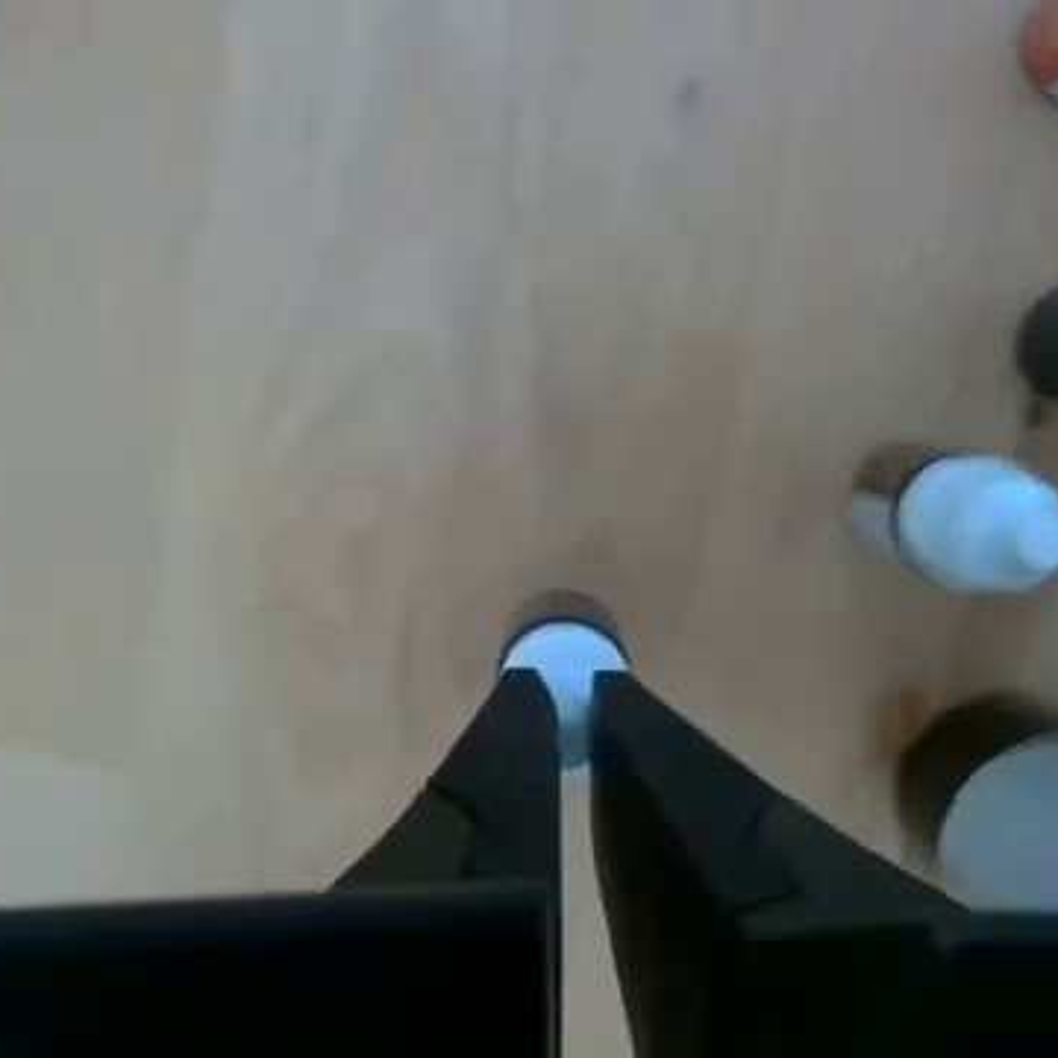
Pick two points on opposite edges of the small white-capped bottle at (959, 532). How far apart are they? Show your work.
Actual span ≈ 1.8 cm
Edge pixels: (950, 585), (974, 452)
Span in pixels = √((974 − 950)² + (585 − 452)²) = 135 px
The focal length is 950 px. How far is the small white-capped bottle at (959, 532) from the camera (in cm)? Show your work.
Distance = focal length × actual span ÷ span in pixels = 950 × 1.8 ÷ 135 = 12.7 cm
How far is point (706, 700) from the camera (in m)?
0.17
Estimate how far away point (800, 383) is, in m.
0.16
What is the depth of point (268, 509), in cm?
16.8
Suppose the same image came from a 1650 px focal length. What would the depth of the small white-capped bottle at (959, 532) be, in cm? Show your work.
Distance = focal length × actual span ÷ span in pixels = 1650 × 1.8 ÷ 135 = 22.0 cm
